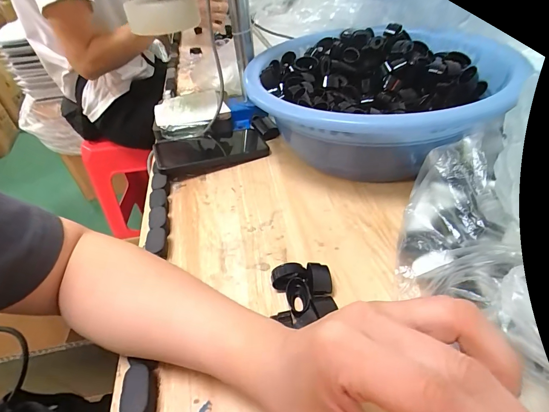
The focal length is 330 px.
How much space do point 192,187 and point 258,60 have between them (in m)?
0.233

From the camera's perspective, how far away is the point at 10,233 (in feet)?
0.724

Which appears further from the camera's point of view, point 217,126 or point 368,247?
point 217,126

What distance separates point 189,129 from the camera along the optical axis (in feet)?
1.682

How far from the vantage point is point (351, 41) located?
1.935 ft

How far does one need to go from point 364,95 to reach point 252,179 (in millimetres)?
232

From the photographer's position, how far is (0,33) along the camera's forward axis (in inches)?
44.29

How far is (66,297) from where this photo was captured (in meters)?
0.244

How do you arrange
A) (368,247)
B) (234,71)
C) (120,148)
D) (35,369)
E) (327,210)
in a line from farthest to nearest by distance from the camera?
(120,148) > (234,71) > (35,369) > (327,210) > (368,247)

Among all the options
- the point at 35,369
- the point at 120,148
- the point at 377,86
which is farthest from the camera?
the point at 120,148

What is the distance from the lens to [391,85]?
1.695 ft

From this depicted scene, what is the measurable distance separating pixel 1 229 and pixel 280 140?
1.302ft

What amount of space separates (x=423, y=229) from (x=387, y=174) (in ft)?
0.422

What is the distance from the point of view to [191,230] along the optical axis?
0.380 meters

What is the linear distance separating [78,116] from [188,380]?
860 mm

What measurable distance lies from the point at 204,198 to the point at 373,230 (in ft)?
0.696

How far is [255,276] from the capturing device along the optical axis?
32.1 centimetres

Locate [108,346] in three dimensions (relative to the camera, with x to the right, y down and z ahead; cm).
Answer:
(-12.0, 10.1, 23.5)

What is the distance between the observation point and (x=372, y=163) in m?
0.393

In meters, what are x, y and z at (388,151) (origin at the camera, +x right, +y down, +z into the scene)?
(0.129, -0.062, 0.370)

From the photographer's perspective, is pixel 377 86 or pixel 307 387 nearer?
pixel 307 387

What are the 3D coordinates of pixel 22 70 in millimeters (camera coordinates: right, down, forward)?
(-926, -499, 1196)

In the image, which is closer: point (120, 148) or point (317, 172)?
point (317, 172)
